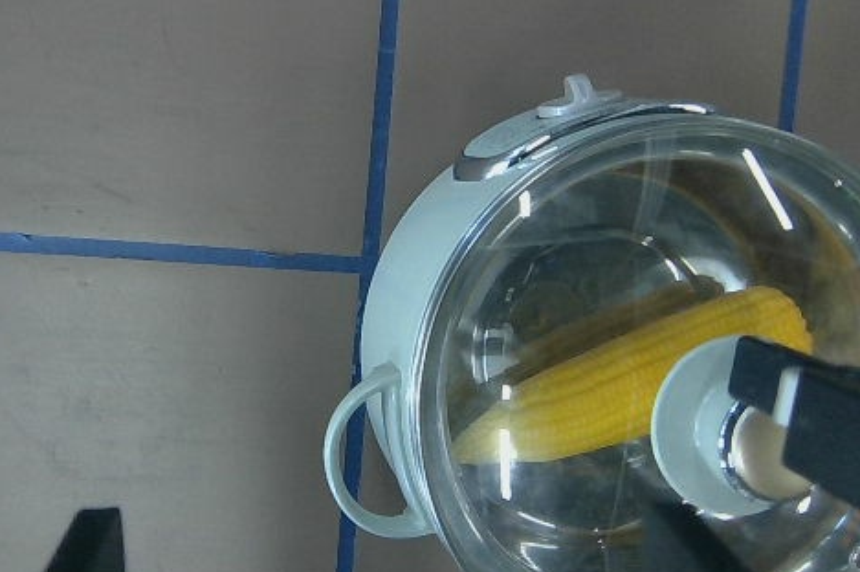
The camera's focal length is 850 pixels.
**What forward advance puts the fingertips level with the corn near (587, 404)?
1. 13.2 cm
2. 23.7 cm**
2

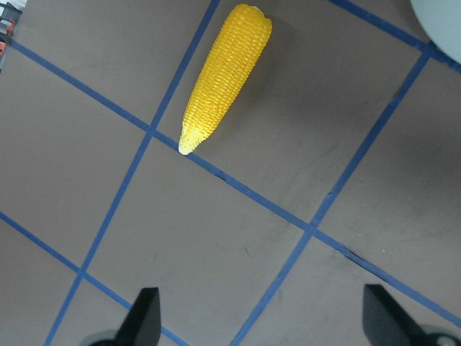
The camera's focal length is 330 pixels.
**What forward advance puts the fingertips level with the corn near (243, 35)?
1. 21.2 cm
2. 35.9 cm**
1

